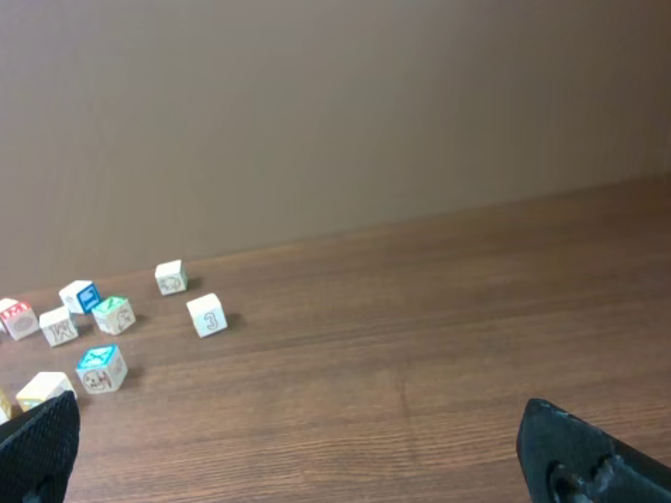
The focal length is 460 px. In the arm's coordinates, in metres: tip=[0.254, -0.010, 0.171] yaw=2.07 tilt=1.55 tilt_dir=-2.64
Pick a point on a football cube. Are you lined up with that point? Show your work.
Football cube: pixel (100, 367)
Where the gripper would land if it went straight down: below the picture
Error right in the picture ≈ -0.207 m
Error up in the picture ≈ 0.244 m
Picture right, in the arm's axes = (cos(yaw), sin(yaw)) = (cos(2.07), sin(2.07)) = (-0.479, 0.878)
Picture up, in the arm's axes = (-sin(yaw), cos(yaw)) = (-0.878, -0.479)
Move = error right × picture right + error up × picture up = -0.207 × (-0.479, 0.878) + 0.244 × (-0.878, -0.479) = (-0.115, -0.299) m
Goal = tip + move = (0.254, -0.010) + (-0.115, -0.299) = (0.139, -0.309) m
Length of the move = √((-0.115)² + (-0.299)²) = 0.320 m
Lined up (within 0.02 m)? 0.320 ≥ 0.02, so no
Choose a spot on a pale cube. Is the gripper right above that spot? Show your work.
Pale cube: pixel (207, 314)
Where the gripper would land if it went straight down: below the picture
Error right in the picture ≈ -0.124 m
Error up in the picture ≈ 0.311 m
Picture right, in the arm's axes = (cos(yaw), sin(yaw)) = (cos(2.07), sin(2.07)) = (-0.479, 0.878)
Picture up, in the arm's axes = (-sin(yaw), cos(yaw)) = (-0.878, -0.479)
Move = error right × picture right + error up × picture up = -0.124 × (-0.479, 0.878) + 0.311 × (-0.878, -0.479) = (-0.214, -0.258) m
Goal = tip + move = (0.254, -0.010) + (-0.214, -0.258) = (0.040, -0.268) m
Length of the move = √((-0.214)² + (-0.258)²) = 0.335 m
Lined up (within 0.02 m)? 0.335 ≥ 0.02, so no
